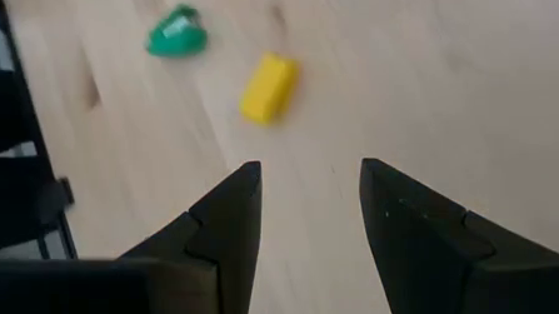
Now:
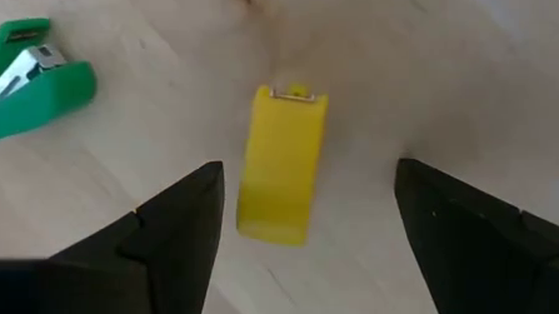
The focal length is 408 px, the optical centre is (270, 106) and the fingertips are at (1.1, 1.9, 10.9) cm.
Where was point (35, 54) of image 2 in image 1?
[187, 21]
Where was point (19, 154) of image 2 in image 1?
[160, 70]
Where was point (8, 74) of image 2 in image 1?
[172, 26]
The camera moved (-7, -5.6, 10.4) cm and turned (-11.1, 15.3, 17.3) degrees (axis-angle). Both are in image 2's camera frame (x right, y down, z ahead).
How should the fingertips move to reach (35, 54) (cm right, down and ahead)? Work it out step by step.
Match in image 1: (187, 21)
Lens distortion: small
With the camera's turn undone = (187, 21) rotated by (11.1, -15.3, -17.3) degrees = (16, -27)
Parallax in y = -27 - 54 = -81 px
Pixels from centre = -27 - 106 = -133 px
Depth = (focal length * move down - pixels from centre * move ahead) / parallax = (408 * (-5.6) - (-133) * 10.4) / (-81) = (-2284.8 - (-1383.2)) / (-81) = -901.6 / (-81) = 11.1 cm
Right of the camera = (x - centre x) * depth / focal length = (35 - 270) * 11.1 / 408 = -6.4 cm
Down from the camera = (y - centre y) * depth / focal length = (54 - 106) * 11.1 / 408 = -1.4 cm
Offset = (right, down, depth) - fingertips = (-6.4, -1.4, 11.1) - (1.1, 1.9, 10.9) = (-7.5, -3.3, 0.2) cm
Would closing now pinch that exact spot? no
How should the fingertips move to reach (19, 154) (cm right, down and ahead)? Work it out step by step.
Match in image 1: (160, 70)
Lens distortion: small
With the camera's turn undone = (160, 70) rotated by (11.1, -15.3, -17.3) degrees = (6, 38)
Parallax in y = 38 - 154 = -116 px
Pixels from centre = 38 - 106 = -68 px
Depth = (focal length * move down - pixels from centre * move ahead) / parallax = (408 * (-5.6) - (-68) * 10.4) / (-116) = (-2284.8 - (-707.2)) / (-116) = -1577.6 / (-116) = 13.6 cm
Right of the camera = (x - centre x) * depth / focal length = (19 - 270) * 13.6 / 408 = -8.4 cm
Down from the camera = (y - centre y) * depth / focal length = (154 - 106) * 13.6 / 408 = 1.6 cm
Offset = (right, down, depth) - fingertips = (-8.4, 1.6, 13.6) - (1.1, 1.9, 10.9) = (-9.5, -0.3, 2.7) cm
Would closing now pinch that exact spot? no
